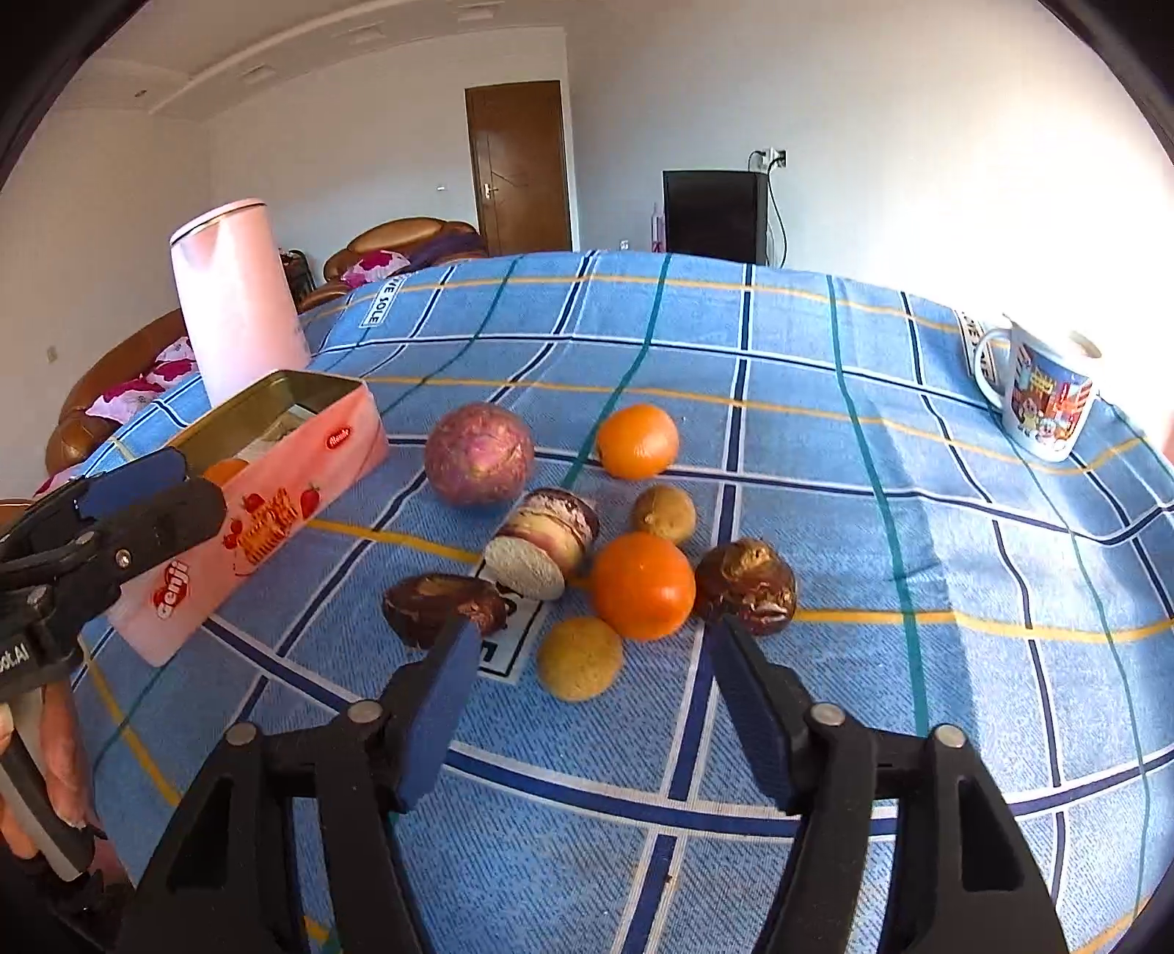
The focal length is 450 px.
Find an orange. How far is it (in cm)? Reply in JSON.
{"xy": [641, 585], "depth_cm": 13.5}
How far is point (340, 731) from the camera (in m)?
0.07
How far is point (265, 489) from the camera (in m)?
0.18
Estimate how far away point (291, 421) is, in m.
0.29
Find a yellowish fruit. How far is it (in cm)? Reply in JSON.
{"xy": [580, 657], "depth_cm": 12.7}
